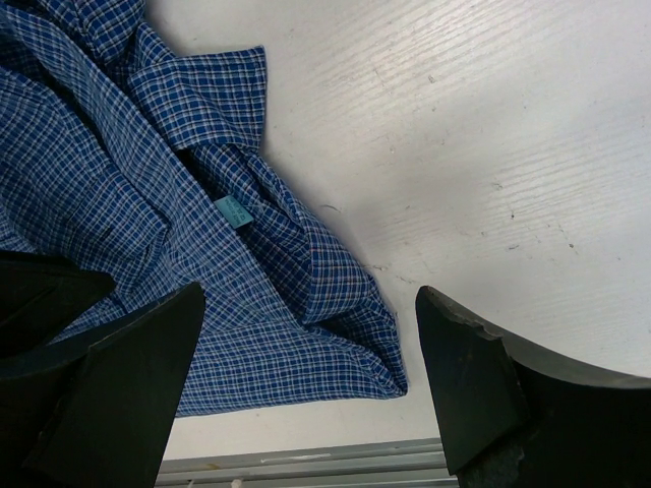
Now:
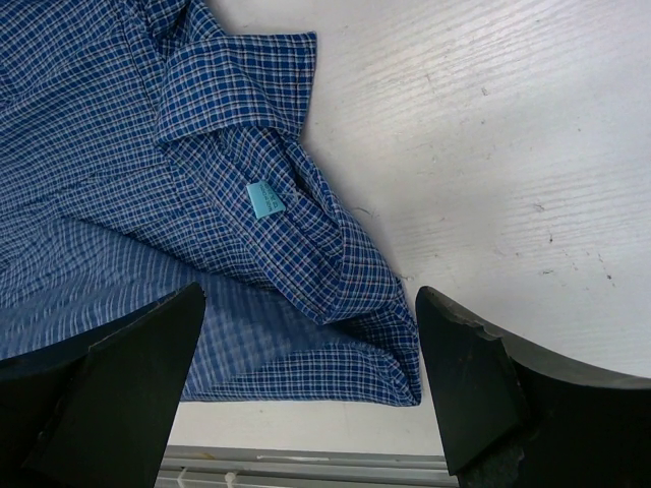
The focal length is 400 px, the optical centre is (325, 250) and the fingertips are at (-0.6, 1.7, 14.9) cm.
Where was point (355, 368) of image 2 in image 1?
[342, 367]
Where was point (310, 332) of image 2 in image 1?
[294, 337]
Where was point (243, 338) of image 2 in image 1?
[232, 349]
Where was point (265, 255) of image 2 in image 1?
[241, 265]
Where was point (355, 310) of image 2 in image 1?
[330, 311]
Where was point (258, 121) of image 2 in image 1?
[216, 139]
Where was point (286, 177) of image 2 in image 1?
[249, 190]
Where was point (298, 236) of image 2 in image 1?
[269, 244]
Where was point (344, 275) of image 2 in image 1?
[314, 279]
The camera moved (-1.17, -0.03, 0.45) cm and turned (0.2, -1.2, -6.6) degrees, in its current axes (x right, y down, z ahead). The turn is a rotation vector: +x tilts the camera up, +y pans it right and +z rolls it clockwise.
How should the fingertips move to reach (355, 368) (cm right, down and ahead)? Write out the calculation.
Same point in image 1: (342, 367)
Lens distortion: small
With the camera's turn undone = (342, 367) rotated by (-0.2, 1.2, 6.6) degrees = (337, 370)
Shift in x = 337 − 355 = -18 px
Pixels from centre = 337 − 325 = 12 px
Depth = (focal length × move right − pixels from centre × move ahead) ÷ shift = (400 × (-1.17) − 12 × 0.45) ÷ (-18) = (-468 − 5.4) ÷ (-18) = -473.4 ÷ (-18) = 26.3 cm
Right of the camera = (x − centre x) × depth ÷ focal length = (355 − 325) × 26.3 ÷ 400 = 2.0 cm
Down from the camera = (y − centre y) × depth ÷ focal length = (368 − 250) × 26.3 ÷ 400 = 7.8 cm
From the fingertips = (right, down, depth) − fingertips = (2.0, 7.8, 26.3) − (-0.6, 1.7, 14.9) = (2.6, 6.1, 11.4) cm
If I closed now, would that point be between the fingertips? no
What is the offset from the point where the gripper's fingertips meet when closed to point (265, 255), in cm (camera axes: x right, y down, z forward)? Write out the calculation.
Same point in image 1: (241, 265)
Lens distortion: small, but the parallax is too slight for a reliable depth
Depth by eye ≈ 24.8 cm
Right of the camera = (x − centre x) × depth ÷ focal length = (265 − 325) × 24.8 ÷ 400 = -3.7 cm
Down from the camera = (y − centre y) × depth ÷ focal length = (255 − 250) × 24.8 ÷ 400 = 0.3 cm
From the fingertips = (right, down, depth) − fingertips = (-3.7, 0.3, 24.8) − (-0.6, 1.7, 14.9) = (-3.1, -1.4, 9.9) cm
If I closed now, would that point be between the fingertips? no
